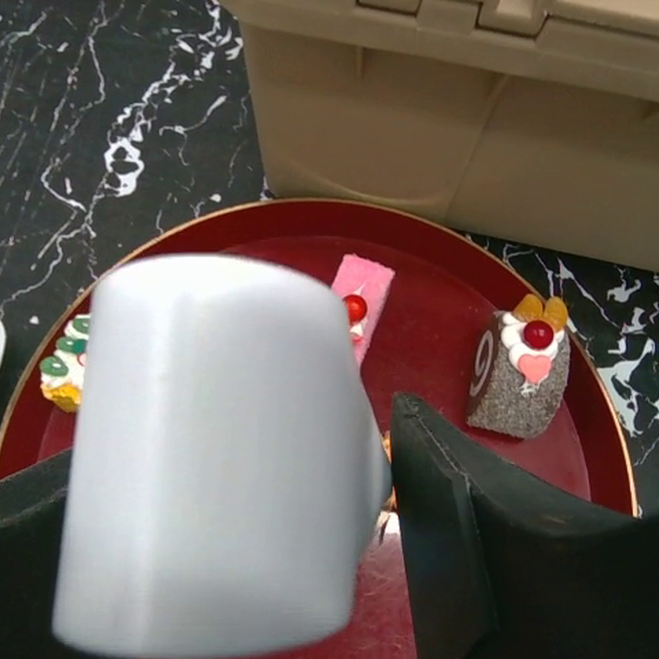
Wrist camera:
In standard image coordinates, is the x value of the red tray at pixel <453, 284> greater than half the image width?
yes

Suppose the red tray at pixel <453, 284> gets nudged to the left in the picture; would it end up more centred?
yes

